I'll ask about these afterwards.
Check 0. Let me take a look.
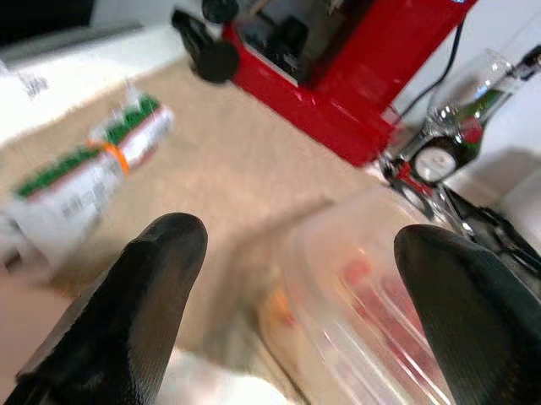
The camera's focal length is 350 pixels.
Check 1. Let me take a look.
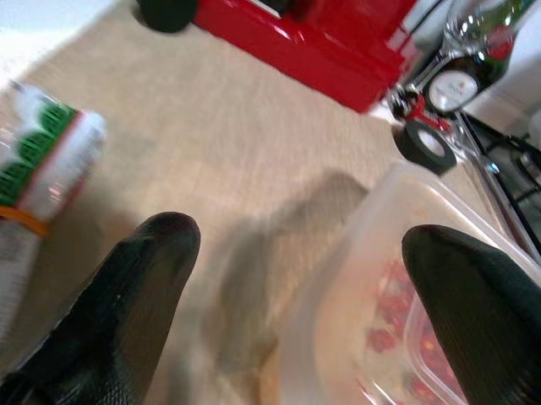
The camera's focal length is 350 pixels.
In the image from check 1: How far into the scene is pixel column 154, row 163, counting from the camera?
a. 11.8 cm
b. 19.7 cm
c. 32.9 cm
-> b
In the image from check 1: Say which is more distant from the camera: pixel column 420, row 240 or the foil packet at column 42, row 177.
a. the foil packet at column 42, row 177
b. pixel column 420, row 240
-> a
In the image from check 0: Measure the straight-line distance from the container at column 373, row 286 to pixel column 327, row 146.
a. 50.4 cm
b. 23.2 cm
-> b
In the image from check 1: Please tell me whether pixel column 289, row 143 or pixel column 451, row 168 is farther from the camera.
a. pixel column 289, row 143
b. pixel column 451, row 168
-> b
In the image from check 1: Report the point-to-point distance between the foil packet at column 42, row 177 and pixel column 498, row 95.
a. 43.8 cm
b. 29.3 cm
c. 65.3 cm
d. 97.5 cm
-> c
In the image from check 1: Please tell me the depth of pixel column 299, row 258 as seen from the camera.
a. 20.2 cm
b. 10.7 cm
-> a
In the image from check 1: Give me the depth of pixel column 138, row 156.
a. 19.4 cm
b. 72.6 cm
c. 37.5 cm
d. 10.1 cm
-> a
